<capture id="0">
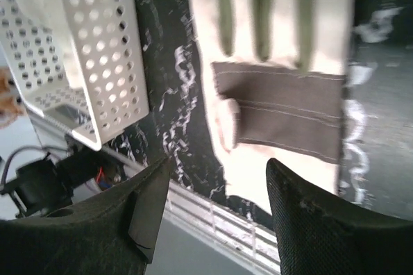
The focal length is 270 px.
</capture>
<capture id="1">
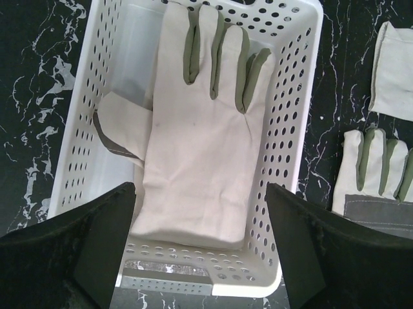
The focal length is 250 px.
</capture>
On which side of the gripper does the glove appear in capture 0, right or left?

right

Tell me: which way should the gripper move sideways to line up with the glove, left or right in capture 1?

right

